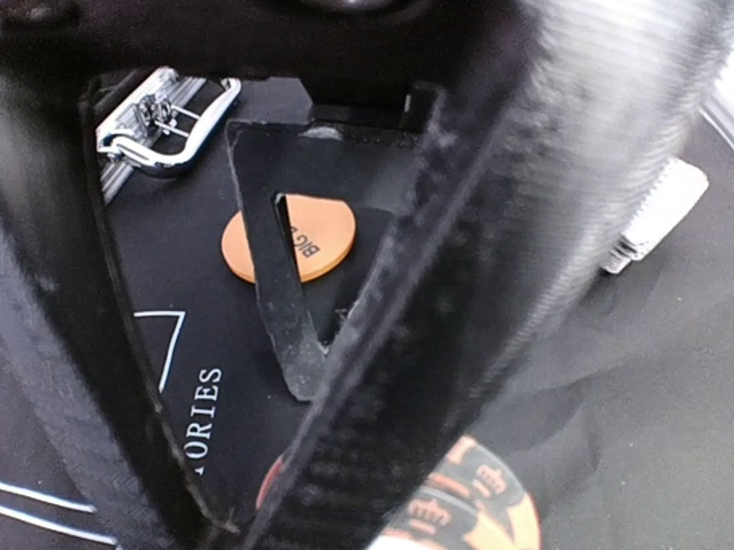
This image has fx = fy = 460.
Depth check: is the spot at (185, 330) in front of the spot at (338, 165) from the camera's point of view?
no
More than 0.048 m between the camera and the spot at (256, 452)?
yes
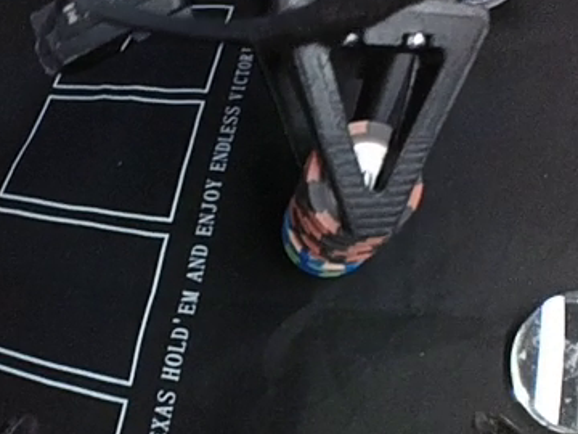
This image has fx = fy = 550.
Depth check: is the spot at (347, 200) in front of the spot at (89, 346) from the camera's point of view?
yes
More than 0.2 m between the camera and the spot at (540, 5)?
yes
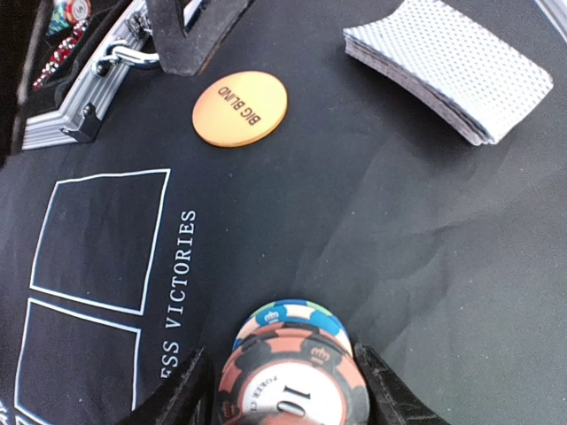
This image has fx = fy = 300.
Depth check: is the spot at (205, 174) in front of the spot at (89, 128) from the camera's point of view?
yes
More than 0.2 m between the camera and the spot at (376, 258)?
no
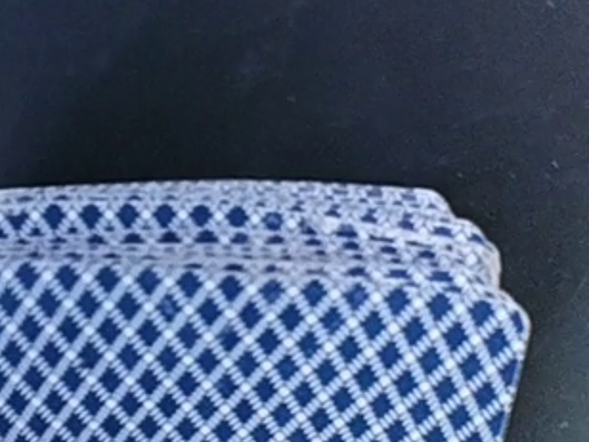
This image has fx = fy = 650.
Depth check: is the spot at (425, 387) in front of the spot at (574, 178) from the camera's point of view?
yes
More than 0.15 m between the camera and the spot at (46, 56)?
no
